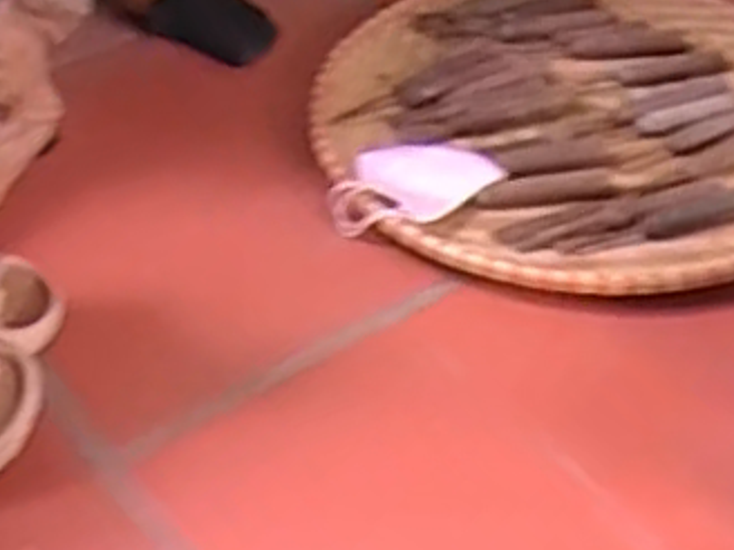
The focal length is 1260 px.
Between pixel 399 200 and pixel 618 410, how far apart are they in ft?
0.92

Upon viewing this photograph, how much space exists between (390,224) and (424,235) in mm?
29

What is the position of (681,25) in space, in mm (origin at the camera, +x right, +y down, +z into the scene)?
(325, -258, 1287)

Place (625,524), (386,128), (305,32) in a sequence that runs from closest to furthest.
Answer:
(625,524)
(386,128)
(305,32)

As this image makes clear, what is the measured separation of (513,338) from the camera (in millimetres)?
946

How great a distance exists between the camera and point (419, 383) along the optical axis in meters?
0.92

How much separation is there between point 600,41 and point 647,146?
18.8 centimetres

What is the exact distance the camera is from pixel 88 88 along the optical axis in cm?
120.7

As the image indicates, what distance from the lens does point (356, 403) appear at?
90.2 centimetres

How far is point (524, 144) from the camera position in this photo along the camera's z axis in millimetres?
1148

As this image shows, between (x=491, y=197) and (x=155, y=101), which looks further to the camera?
(x=155, y=101)

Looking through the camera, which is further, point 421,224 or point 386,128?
point 386,128

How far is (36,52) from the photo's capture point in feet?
2.65

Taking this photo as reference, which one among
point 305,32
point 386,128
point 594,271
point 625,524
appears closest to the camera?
point 625,524

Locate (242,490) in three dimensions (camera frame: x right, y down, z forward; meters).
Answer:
(-0.083, 0.146, 0.854)

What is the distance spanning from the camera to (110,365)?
0.97 m

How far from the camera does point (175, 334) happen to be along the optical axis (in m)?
1.00

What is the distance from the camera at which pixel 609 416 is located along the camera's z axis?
89.0cm

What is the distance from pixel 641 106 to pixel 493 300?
0.31 meters

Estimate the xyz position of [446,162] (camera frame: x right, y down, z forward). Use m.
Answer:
(0.071, -0.101, 1.120)

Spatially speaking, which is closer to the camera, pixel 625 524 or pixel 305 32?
pixel 625 524

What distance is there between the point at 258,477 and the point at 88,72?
0.56 meters

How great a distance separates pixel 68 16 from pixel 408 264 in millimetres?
366
